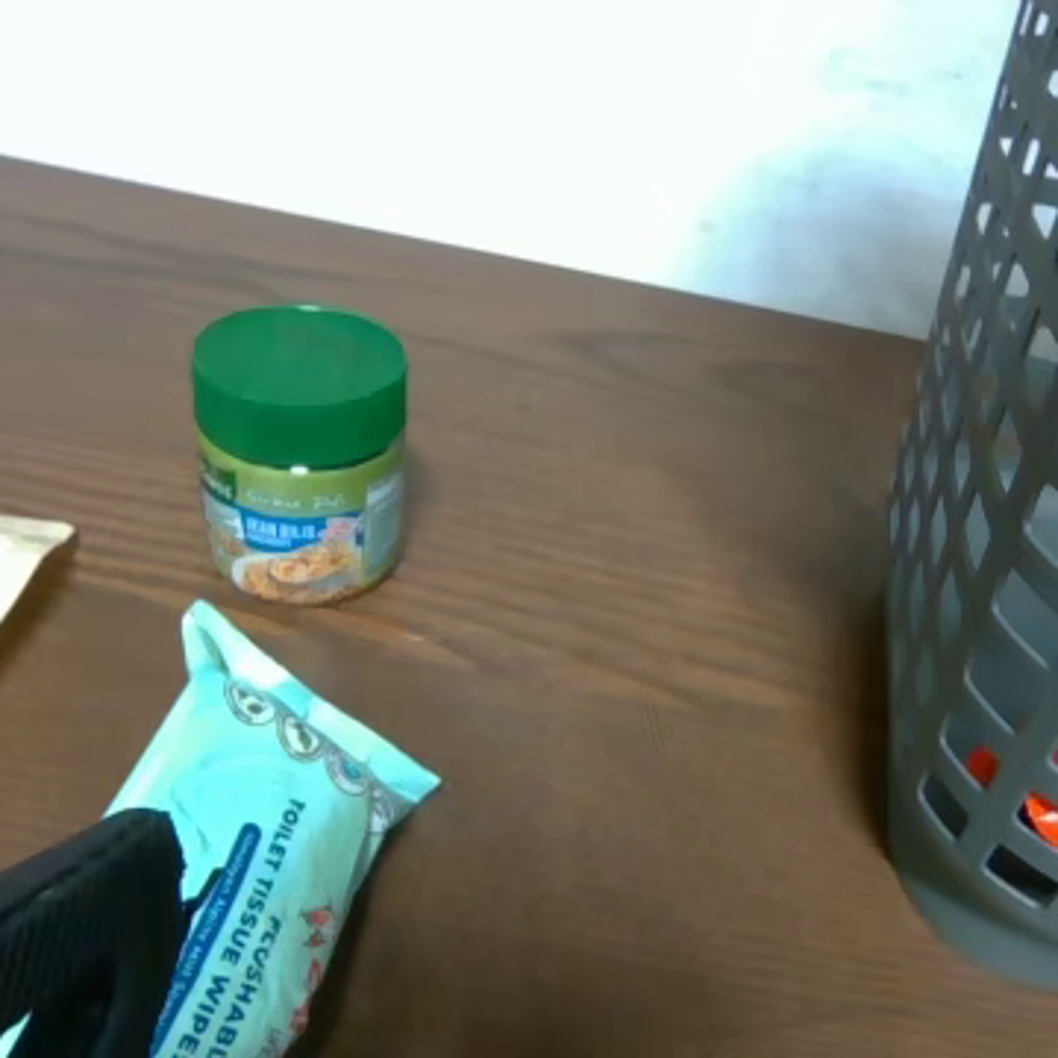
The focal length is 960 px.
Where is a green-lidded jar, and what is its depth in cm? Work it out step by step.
Position in the image: (298, 365)
Endpoints: (301, 307), (301, 603)
Size in the image = 603 - 307 = 296 px
True size ≈ 10.0 cm
Depth = focal length · true size / size in the image = 960 · 10.0 / 296 = 32.4 cm
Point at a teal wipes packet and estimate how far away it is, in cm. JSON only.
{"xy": [283, 789], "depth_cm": 22.4}
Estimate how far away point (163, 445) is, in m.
0.389
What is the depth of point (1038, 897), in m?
0.253
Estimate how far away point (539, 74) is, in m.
0.537
